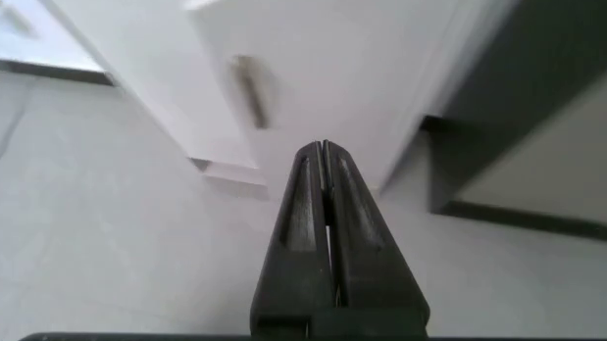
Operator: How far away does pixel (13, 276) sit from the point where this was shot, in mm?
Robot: 929 mm
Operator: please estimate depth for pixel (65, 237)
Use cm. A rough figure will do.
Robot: 97 cm
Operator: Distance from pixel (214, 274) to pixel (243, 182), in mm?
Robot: 287 mm
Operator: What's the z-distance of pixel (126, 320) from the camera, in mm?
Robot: 878 mm
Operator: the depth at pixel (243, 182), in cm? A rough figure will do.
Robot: 101 cm
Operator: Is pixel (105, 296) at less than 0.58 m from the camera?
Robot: nope
